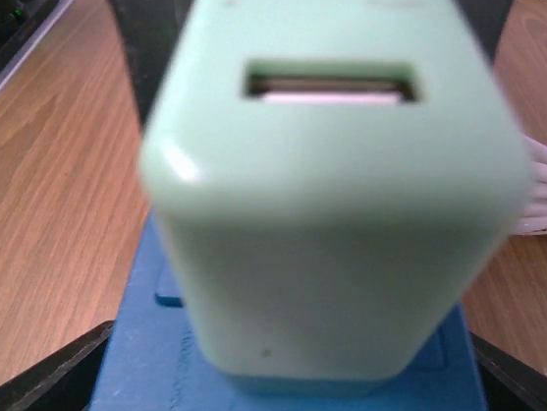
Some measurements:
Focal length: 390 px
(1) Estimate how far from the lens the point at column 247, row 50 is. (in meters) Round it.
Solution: Approximately 0.03 m.
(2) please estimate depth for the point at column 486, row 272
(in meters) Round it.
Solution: Approximately 0.17 m.
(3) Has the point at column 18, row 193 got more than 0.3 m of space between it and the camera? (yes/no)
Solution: No.
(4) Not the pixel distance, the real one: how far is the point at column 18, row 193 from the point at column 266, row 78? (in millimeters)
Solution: Approximately 225 mm.
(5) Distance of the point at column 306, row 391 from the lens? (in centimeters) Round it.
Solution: Approximately 6 cm.
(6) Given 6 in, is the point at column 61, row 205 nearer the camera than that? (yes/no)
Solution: No.
